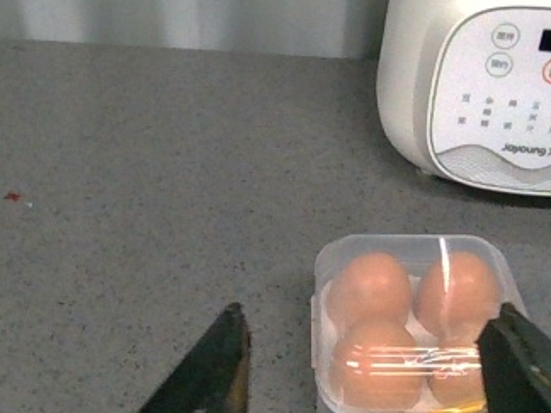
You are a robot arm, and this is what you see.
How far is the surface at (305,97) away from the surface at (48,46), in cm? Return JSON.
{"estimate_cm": 27.9}

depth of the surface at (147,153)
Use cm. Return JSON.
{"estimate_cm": 52.8}

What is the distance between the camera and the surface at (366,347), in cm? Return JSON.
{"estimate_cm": 28.7}

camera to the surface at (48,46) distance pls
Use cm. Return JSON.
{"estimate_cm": 70.1}

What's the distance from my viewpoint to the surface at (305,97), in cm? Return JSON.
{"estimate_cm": 62.4}

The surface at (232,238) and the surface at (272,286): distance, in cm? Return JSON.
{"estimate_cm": 5.3}

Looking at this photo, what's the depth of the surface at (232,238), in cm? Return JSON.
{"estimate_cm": 44.2}

